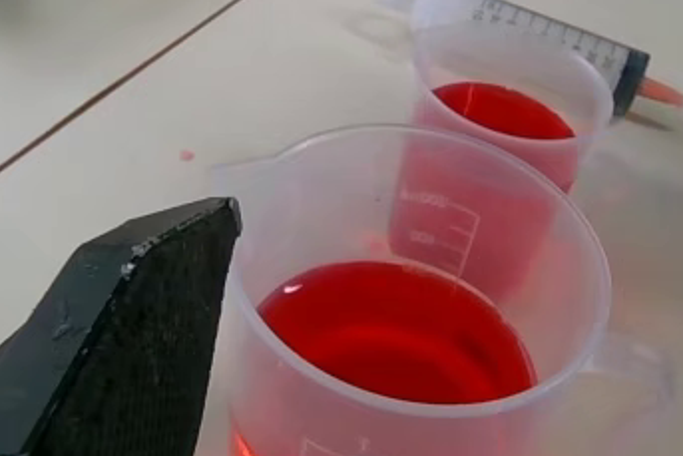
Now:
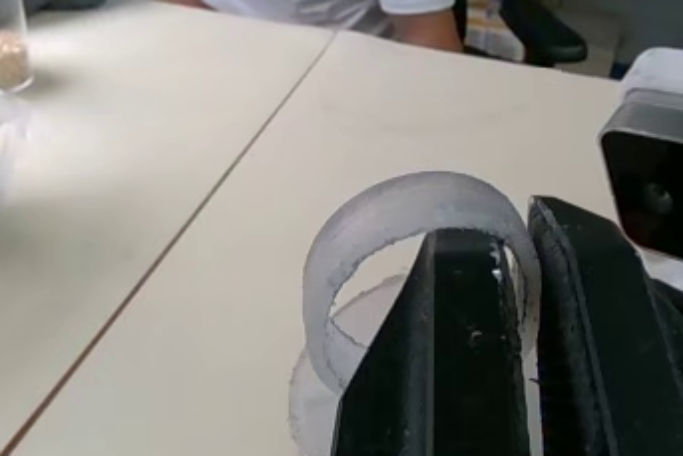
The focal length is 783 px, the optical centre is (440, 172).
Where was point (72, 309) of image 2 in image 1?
[165, 15]
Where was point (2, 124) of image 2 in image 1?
out of view
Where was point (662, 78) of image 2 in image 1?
moved
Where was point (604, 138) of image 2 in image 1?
moved
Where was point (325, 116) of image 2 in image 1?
out of view
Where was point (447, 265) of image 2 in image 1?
on the gripper
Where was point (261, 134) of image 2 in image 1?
out of view
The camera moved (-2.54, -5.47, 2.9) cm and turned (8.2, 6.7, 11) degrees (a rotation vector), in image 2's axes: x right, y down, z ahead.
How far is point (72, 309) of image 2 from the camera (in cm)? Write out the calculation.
Match in image 1: (165, 15)
Lens distortion: small
With the camera's turn undone = (165, 15) rotated by (-8.2, -6.7, -11) degrees = (47, 189)
Parallax in y = 189 − 309 = -120 px
Pixels from centre = 189 − 172 = 17 px
Depth = (focal length × move down − pixels from centre × move ahead) ÷ parallax = (783 × (-5.47) − 17 × 2.9) ÷ (-120) = (-4283.01 − 49.3) ÷ (-120) = -4332.31 ÷ (-120) = 36.1 cm
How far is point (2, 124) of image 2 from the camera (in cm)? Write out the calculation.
Match in image 1: out of view, so can't triangulate
Depth by eye ≈ 39.1 cm
